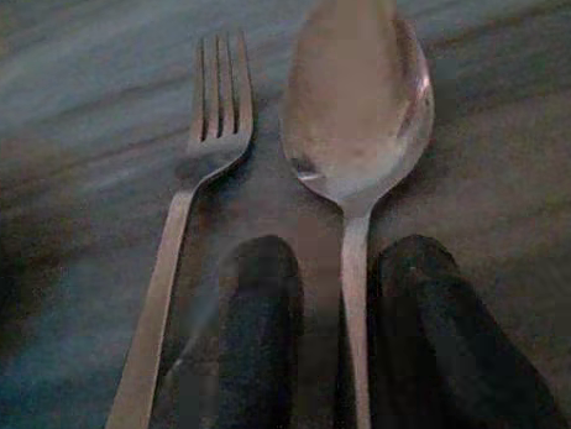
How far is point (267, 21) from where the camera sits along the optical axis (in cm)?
18.9

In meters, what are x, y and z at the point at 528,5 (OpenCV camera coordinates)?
(0.068, -0.058, 0.140)

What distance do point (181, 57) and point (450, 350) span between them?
0.534 feet

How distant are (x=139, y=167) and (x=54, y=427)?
79mm

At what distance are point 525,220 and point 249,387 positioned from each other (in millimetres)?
69

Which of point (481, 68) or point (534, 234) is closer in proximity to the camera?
point (534, 234)

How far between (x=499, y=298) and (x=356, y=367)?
0.03 m

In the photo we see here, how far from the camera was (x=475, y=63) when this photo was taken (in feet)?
0.43

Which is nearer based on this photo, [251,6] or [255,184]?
[255,184]

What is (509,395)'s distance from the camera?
0.06 metres

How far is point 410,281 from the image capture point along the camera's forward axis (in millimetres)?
88

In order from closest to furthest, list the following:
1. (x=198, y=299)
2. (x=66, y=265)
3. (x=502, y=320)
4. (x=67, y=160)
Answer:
1. (x=502, y=320)
2. (x=198, y=299)
3. (x=66, y=265)
4. (x=67, y=160)

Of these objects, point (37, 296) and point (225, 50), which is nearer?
point (37, 296)

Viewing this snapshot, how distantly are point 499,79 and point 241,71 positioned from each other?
8.3 centimetres

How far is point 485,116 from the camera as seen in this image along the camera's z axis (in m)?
0.12

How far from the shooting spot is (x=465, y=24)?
14.3 centimetres

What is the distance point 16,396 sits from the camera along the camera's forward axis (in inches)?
4.56

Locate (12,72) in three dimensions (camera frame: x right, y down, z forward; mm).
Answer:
(-137, -71, 256)

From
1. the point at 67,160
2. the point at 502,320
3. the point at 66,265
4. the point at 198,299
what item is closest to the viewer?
the point at 502,320

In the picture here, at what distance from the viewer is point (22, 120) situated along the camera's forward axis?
0.700ft

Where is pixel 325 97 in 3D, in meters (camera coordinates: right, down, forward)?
(0.011, -0.031, 0.134)

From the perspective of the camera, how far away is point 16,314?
13.4cm

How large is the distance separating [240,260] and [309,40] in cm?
7.1
